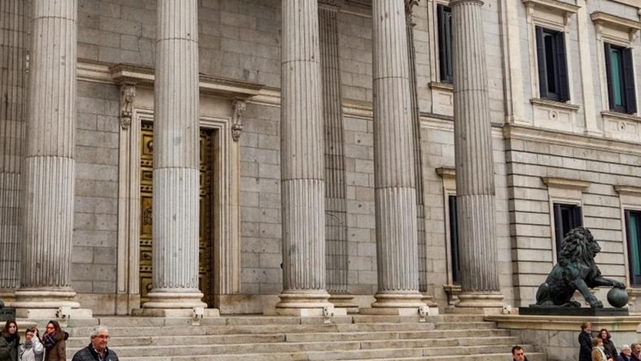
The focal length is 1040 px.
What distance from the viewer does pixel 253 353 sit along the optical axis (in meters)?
21.1

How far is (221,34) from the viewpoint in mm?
28421

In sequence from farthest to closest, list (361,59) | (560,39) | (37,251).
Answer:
(560,39) > (361,59) > (37,251)

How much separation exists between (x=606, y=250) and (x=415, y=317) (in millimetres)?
13281

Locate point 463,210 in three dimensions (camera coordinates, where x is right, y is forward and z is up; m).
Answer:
(3.76, 28.56, -0.76)

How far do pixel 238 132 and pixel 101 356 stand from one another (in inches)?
671

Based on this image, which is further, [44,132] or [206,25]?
[206,25]

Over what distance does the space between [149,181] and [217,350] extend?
7.14m

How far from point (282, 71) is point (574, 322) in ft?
30.1

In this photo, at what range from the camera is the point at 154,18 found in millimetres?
27085

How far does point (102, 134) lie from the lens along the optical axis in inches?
1013

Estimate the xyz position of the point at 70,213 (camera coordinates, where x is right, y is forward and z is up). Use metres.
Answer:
(-4.95, 20.21, -0.68)

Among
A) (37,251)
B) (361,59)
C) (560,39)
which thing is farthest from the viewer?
(560,39)

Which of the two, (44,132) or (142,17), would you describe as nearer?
(44,132)

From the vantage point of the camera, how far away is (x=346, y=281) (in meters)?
29.6

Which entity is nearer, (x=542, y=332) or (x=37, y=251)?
(x=37, y=251)

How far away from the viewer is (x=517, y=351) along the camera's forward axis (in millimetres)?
16814

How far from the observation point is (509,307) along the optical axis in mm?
33650

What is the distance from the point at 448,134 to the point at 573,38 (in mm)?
7371

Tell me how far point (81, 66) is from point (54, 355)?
10.7 m

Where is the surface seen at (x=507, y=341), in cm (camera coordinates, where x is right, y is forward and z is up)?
(443, 2612, -382)

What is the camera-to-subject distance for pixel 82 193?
25.1 m

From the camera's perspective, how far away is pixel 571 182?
36.3m
